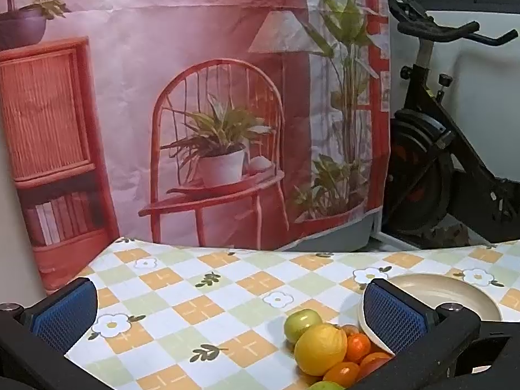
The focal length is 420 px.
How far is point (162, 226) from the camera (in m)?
1.02
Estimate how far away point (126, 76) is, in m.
0.87
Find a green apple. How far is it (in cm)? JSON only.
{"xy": [300, 321], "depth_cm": 45.2}
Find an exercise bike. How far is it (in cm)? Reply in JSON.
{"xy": [426, 186], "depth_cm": 140.8}
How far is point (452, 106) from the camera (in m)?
1.49
